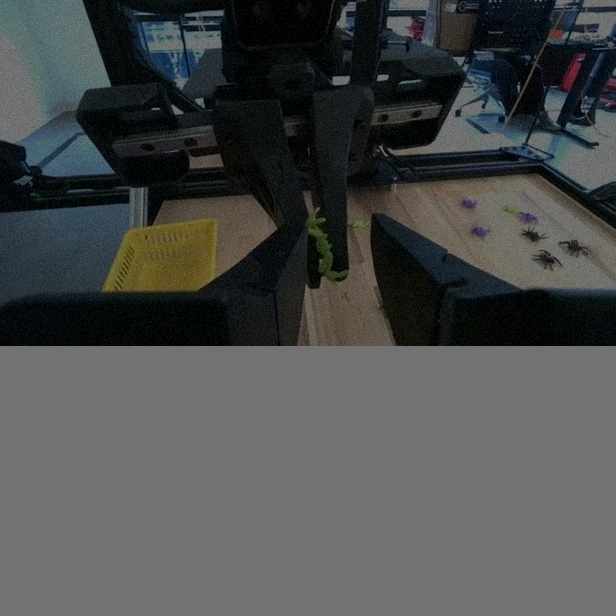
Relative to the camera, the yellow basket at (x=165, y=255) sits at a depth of 42.5 centimetres.
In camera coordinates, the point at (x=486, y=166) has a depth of 62.9 centimetres.
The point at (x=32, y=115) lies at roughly 290.0 centimetres from the camera.
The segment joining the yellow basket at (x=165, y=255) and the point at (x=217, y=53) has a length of 112.7 centimetres.
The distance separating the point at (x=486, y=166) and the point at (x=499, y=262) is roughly 25.9 centimetres.
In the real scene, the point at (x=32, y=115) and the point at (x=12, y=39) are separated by 65.8 centimetres, point to point.
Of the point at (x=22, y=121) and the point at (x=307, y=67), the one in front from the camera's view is the point at (x=307, y=67).
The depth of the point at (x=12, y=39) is 272.8 centimetres.
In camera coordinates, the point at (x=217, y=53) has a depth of 133.7 centimetres.
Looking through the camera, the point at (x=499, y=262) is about 43.0 centimetres away.
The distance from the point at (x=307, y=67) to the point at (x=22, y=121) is 377.1 centimetres.
